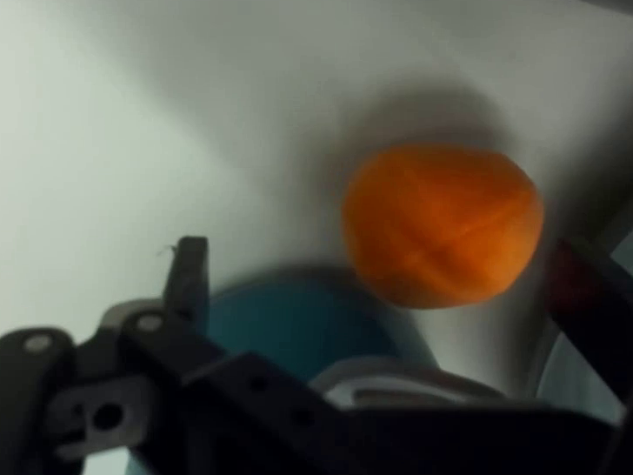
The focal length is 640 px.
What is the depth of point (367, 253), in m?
0.200
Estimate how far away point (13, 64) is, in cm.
19.9
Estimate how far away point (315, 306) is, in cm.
21.7
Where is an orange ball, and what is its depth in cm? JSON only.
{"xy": [443, 202], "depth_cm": 18.5}
